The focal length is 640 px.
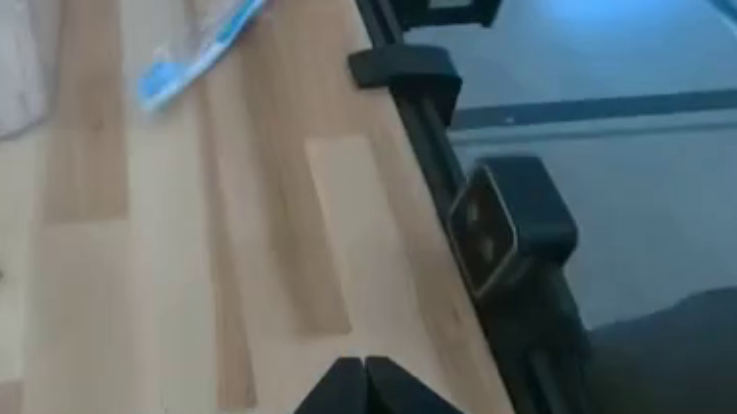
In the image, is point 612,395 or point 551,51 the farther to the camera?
point 551,51

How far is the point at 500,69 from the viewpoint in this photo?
5.722ft

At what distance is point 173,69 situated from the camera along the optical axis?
13.26 inches

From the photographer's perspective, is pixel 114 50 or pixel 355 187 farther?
pixel 114 50

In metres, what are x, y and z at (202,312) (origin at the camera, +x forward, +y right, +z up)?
(0.255, -0.069, -0.044)

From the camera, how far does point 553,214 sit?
24.3cm

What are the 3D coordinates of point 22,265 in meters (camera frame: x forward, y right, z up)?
(0.256, -0.147, -0.024)

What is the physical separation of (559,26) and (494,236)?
181.1 centimetres

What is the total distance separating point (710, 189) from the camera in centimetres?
156.9

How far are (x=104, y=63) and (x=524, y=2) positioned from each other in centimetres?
180.3

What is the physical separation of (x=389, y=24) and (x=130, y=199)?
19.4cm

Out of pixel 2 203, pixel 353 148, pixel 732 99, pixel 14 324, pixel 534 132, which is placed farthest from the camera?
pixel 732 99

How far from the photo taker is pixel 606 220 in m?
1.455

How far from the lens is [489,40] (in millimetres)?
1820

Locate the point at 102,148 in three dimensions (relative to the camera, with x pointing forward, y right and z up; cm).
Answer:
(30.3, -13.0, 2.9)

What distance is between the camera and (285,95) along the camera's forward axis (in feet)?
1.126

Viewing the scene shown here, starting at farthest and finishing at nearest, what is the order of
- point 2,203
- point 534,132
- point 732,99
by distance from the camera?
point 732,99
point 534,132
point 2,203

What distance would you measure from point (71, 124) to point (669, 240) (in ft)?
4.573

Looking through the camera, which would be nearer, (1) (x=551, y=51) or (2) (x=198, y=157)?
(2) (x=198, y=157)

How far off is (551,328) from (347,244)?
9.5cm

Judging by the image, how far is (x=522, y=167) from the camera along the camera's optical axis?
0.255m

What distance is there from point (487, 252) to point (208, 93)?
172 mm

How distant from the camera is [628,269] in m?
1.372
